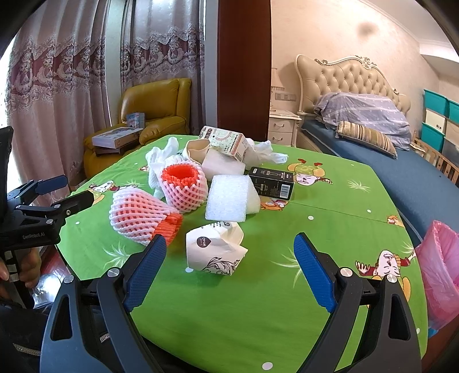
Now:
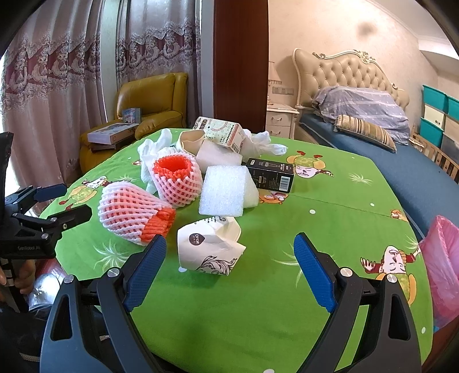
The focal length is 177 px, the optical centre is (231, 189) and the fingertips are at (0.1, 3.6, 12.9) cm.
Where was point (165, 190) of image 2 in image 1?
[173, 196]
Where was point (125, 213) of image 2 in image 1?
[135, 217]
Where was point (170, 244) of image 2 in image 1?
[177, 246]
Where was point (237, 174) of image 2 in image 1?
[240, 184]
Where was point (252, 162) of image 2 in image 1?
[255, 170]
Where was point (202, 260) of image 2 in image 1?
[208, 261]
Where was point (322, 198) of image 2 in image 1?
[320, 205]
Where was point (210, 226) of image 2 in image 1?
[215, 231]
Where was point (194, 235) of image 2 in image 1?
[201, 239]
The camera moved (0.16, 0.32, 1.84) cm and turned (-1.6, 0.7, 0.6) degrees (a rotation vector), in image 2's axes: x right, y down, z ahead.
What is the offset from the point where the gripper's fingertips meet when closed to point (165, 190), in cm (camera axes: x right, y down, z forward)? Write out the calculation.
Match in image 1: (173, 196)
Lens distortion: small
Without the rotation = (173, 196) rotated by (1.6, -0.7, -0.6) degrees = (171, 192)
Disparity in x = 171 - 165 = 6 px, too small to triangulate
Estimated depth: about 23.8 cm
Right of the camera: about -9.3 cm
Down from the camera: about 0.2 cm
Offset = (right, down, depth) - fingertips = (-9.3, 0.2, 23.8) - (0.1, 3.6, 12.9) = (-9.4, -3.4, 10.9) cm
Between the fingers? no
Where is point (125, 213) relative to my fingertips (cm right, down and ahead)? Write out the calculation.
Match in image 1: (135, 217)
Lens distortion: too large to triangulate
Estimated depth: about 18.9 cm
Right of the camera: about -13.1 cm
Down from the camera: about 2.9 cm
Offset = (right, down, depth) - fingertips = (-13.1, 2.9, 18.9) - (0.1, 3.6, 12.9) = (-13.2, -0.7, 6.0) cm
Between the fingers? no
